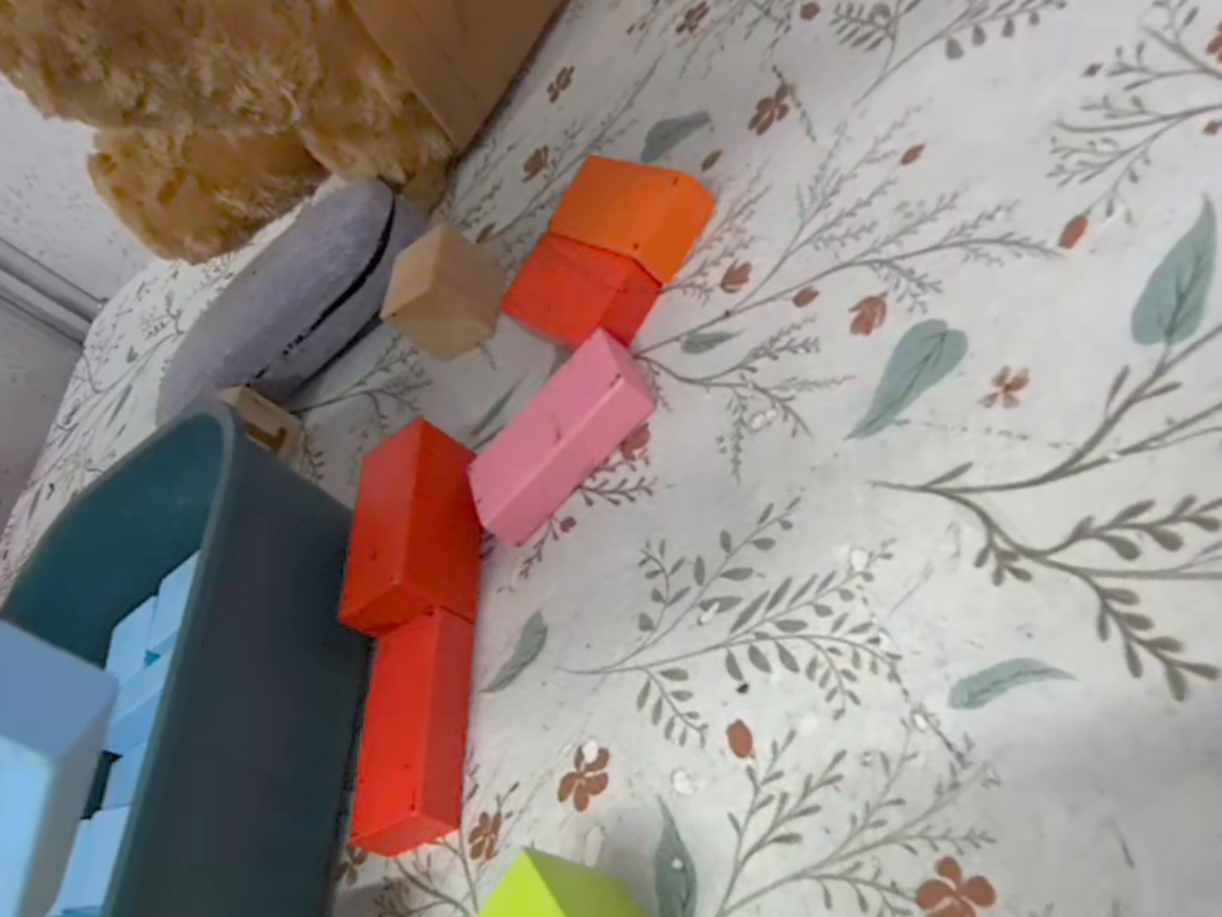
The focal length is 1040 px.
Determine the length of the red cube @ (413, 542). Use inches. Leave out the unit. 2.4
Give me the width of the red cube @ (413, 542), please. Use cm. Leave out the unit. 3.9
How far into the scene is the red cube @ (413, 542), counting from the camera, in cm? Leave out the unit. 30.5
